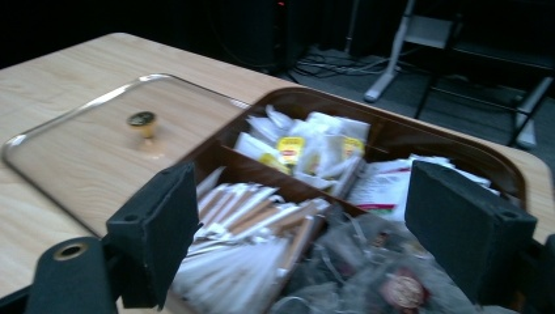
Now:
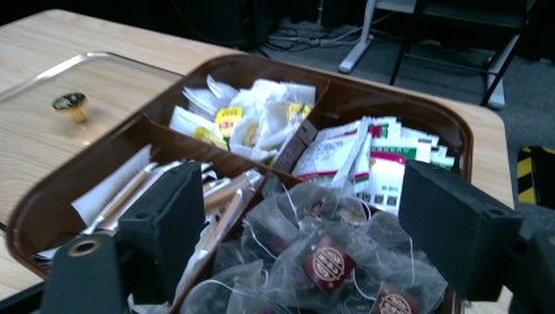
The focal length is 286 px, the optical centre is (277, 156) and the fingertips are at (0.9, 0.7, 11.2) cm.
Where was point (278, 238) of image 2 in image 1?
[346, 264]
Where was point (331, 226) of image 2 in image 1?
[401, 257]
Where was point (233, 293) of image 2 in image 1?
[311, 311]
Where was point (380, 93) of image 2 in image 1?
[429, 133]
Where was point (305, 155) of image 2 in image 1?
[359, 186]
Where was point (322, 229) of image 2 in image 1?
[393, 259]
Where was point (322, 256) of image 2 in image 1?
[399, 285]
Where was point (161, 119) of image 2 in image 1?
[228, 143]
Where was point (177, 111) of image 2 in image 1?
[244, 137]
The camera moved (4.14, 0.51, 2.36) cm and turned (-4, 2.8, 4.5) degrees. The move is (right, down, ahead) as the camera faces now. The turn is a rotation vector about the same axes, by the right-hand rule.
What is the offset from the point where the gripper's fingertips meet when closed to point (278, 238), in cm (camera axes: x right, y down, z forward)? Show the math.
Match in image 1: (346, 264)
Lens distortion: small
Corrected for the turn = (346, 264) rotated by (4, -2.8, -4.5) degrees = (337, 236)
Disparity in x = 337 - 278 = 59 px
Pixels from centre = 337 - 277 = 60 px
Depth = (focal length * move right - pixels from centre * move ahead) / disparity = (286 * 4.14 - 60 * 2.36) / 59 = (1184.04 - 141.6) / 59 = 1042.44 / 59 = 17.7 cm
Right of the camera = (x - centre x) * depth / focal length = (278 - 277) * 17.7 / 286 = 0.1 cm
Down from the camera = (y - centre y) * depth / focal length = (238 - 156) * 17.7 / 286 = 5.1 cm
From the fingertips = (right, down, depth) - fingertips = (0.1, 5.1, 17.7) - (0.9, 0.7, 11.2) = (-0.8, 4.4, 6.5) cm
Between the fingers? no
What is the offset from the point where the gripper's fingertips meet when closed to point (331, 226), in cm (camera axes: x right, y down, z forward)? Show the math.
Match in image 1: (401, 257)
Lens distortion: small
Corrected for the turn = (401, 257) rotated by (4, -2.8, -4.5) degrees = (389, 224)
Disparity in x = 389 - 331 = 58 px
Pixels from centre = 389 - 277 = 112 px
Depth = (focal length * move right - pixels from centre * move ahead) / disparity = (286 * 4.14 - 112 * 2.36) / 58 = (1184.04 - 264.32) / 58 = 919.72 / 58 = 15.9 cm
Right of the camera = (x - centre x) * depth / focal length = (331 - 277) * 15.9 / 286 = 3.0 cm
Down from the camera = (y - centre y) * depth / focal length = (226 - 156) * 15.9 / 286 = 3.9 cm
From the fingertips = (right, down, depth) - fingertips = (3.0, 3.9, 15.9) - (0.9, 0.7, 11.2) = (2.1, 3.2, 4.7) cm
Between the fingers? no
